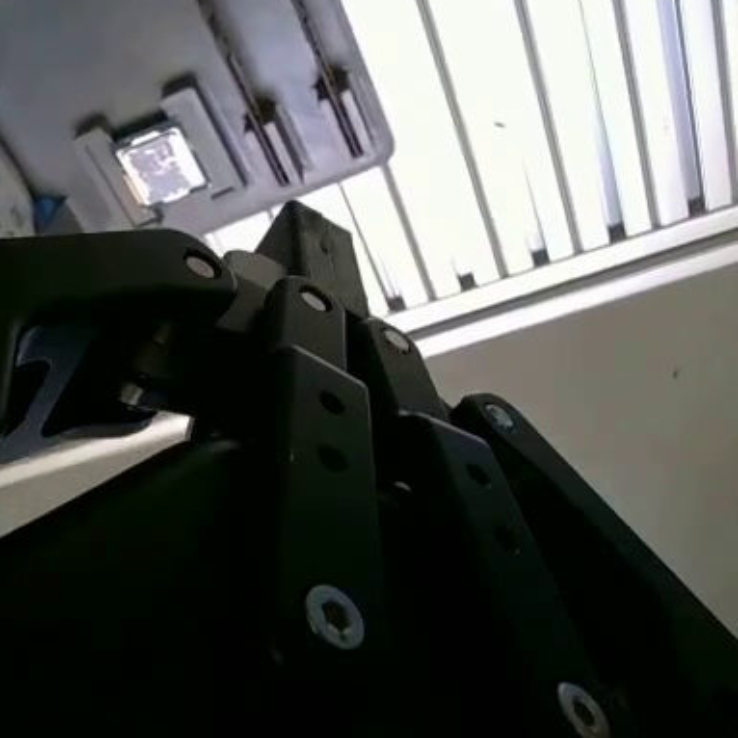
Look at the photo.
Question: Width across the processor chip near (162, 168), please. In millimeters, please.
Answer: about 35 mm

